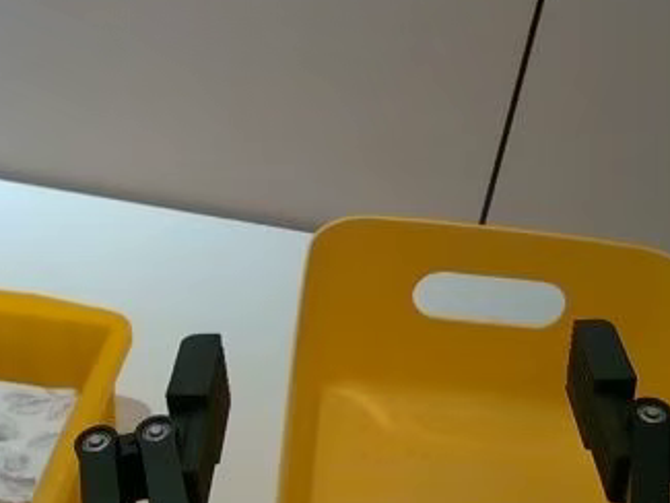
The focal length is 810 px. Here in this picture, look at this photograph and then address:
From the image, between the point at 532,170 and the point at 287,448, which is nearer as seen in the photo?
the point at 287,448

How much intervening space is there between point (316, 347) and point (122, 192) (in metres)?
0.213

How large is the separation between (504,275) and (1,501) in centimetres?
25.0

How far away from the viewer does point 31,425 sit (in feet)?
1.181

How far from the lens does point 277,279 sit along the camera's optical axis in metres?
0.524

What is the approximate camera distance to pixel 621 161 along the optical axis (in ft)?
1.563

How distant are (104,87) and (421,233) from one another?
0.765 ft

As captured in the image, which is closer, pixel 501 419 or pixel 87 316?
pixel 87 316

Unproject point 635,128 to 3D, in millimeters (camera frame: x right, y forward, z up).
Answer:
(174, 458, 71)

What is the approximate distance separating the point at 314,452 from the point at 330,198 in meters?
0.182

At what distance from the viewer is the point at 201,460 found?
0.147m

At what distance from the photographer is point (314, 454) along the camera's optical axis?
418 mm

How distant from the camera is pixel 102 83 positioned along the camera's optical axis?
1.645 ft

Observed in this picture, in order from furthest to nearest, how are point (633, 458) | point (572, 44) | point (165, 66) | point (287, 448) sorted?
point (165, 66), point (572, 44), point (287, 448), point (633, 458)

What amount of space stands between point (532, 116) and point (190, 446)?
364mm

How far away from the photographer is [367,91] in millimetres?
474

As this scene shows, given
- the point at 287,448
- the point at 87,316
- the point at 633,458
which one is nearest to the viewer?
the point at 633,458

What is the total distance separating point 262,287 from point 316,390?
0.323 feet

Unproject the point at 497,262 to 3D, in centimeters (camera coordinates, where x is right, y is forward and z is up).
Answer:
(8.2, 40.4, -0.6)

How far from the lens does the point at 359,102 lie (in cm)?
48.0

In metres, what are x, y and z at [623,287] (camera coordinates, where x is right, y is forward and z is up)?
(0.147, 0.408, -0.018)

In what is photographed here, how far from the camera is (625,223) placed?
509 millimetres

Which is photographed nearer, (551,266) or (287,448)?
(287,448)
